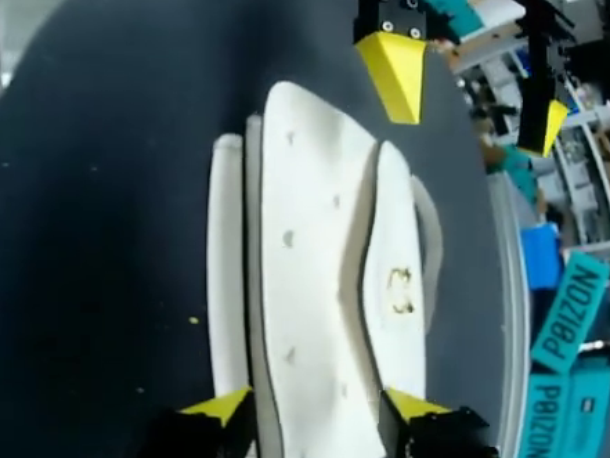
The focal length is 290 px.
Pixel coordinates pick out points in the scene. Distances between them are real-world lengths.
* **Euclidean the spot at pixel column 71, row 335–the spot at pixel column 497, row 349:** 56.0 cm
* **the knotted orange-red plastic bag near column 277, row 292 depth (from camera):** no knotted orange-red plastic bag visible
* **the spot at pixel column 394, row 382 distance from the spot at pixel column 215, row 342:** 9.7 cm
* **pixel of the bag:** column 316, row 284
